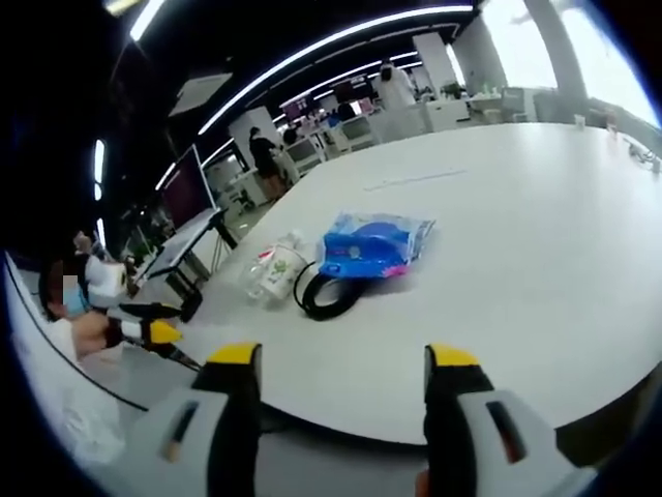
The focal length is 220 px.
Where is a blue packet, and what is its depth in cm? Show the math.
Location: (364, 245)
Opposite edges: (321, 245), (422, 245)
Size in pixels = 422 − 321 = 101 px
Real size ≈ 15.4 cm
Distance from the camera = focal length × real size / size in pixels = 220 × 15.4 / 101 = 33.5 cm
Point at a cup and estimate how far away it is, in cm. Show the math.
Location: (288, 263)
Opposite edges: (268, 293), (294, 249)
Size in pixels = √((294 − 268)² + (293 − 249)²) = 51 px
Real size ≈ 8.5 cm
Distance from the camera = focal length × real size / size in pixels = 220 × 8.5 / 51 = 36.7 cm
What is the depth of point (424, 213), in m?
0.406
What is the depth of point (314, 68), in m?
3.944
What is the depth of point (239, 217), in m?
4.382
